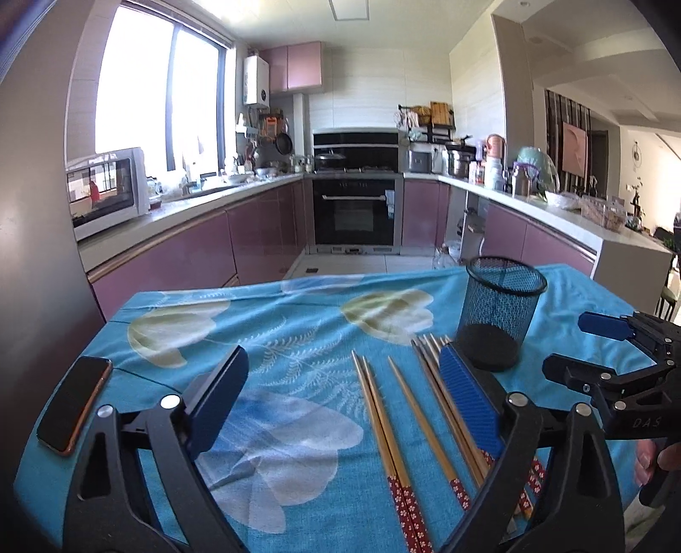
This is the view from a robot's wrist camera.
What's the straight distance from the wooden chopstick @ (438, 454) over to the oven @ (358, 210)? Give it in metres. About 2.368m.
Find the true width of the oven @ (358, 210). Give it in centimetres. About 83.8cm.
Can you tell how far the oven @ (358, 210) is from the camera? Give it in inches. About 94.7in.
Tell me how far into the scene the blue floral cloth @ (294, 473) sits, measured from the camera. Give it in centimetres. About 14.8cm.
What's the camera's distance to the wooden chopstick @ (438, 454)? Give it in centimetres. About 15.8cm.
